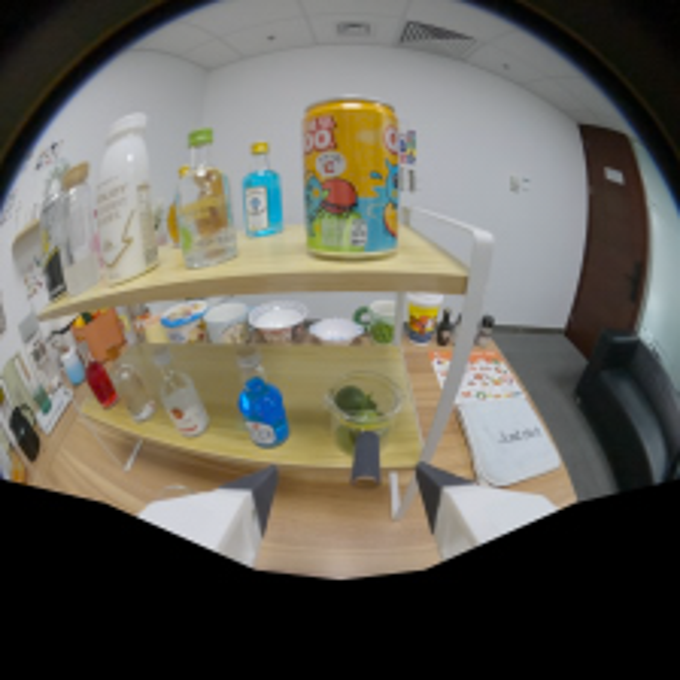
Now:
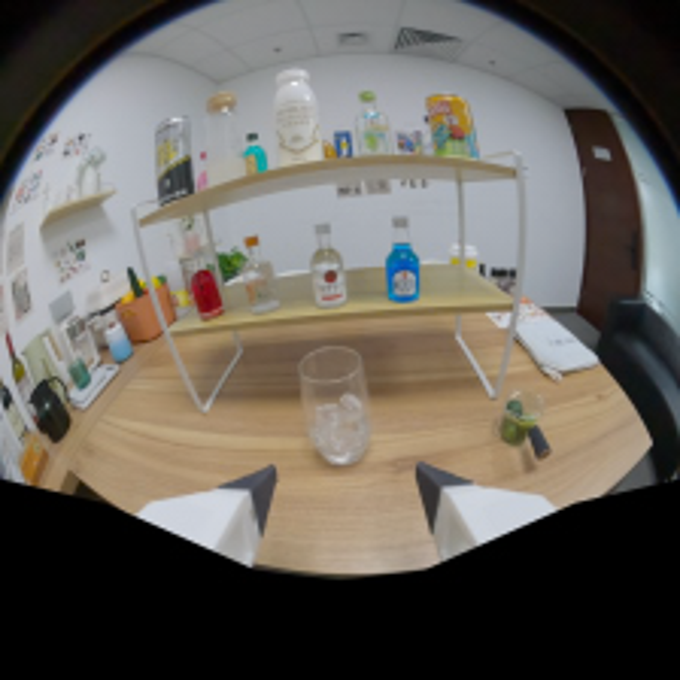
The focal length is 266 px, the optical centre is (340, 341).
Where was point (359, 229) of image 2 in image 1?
hidden
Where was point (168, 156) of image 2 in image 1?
[45, 247]
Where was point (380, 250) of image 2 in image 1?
hidden
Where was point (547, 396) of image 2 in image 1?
hidden
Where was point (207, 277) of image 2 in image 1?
[94, 374]
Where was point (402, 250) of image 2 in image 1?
[253, 394]
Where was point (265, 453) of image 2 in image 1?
hidden
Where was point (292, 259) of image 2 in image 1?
hidden
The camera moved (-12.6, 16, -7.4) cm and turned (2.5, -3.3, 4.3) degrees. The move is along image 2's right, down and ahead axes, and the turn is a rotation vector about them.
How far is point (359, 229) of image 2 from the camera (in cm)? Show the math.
Match in image 1: hidden, so can't triangulate
Estimated depth ≈ 194.2 cm
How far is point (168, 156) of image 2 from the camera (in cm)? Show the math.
Match in image 1: (45, 247)
Lens distortion: too large to triangulate
Estimated depth ≈ 21.7 cm
